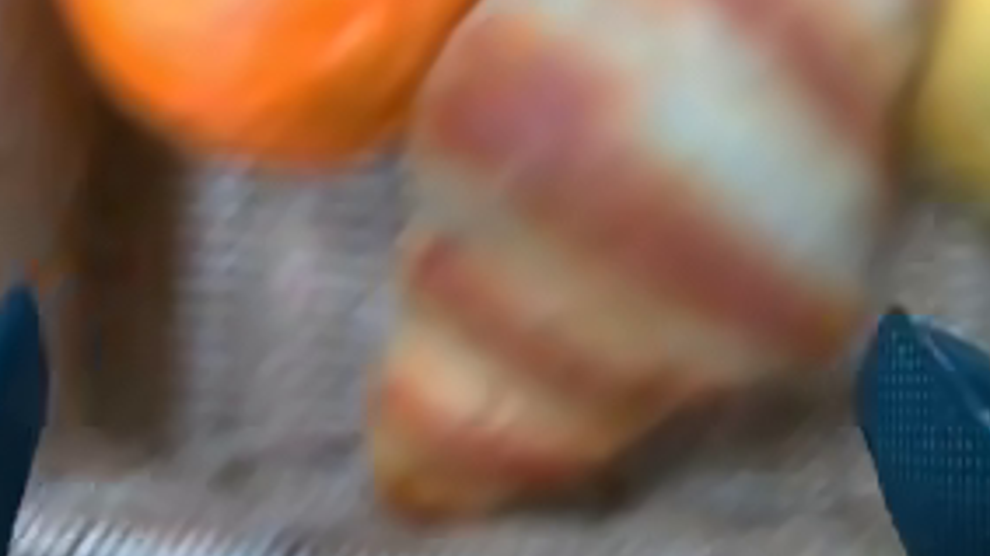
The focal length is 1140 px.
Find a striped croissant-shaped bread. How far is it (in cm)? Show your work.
Pixel: (648, 152)
Opposite edges: (439, 65), (892, 184)
Span in the image = √((892 − 439)² + (184 − 65)²) = 468 px
Physical span ≈ 7.1 cm
Depth = focal length × physical span / span in the image = 1140 × 7.1 / 468 = 17.3 cm
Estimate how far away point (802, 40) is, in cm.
15.9
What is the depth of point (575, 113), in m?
0.16
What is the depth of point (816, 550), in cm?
20.3
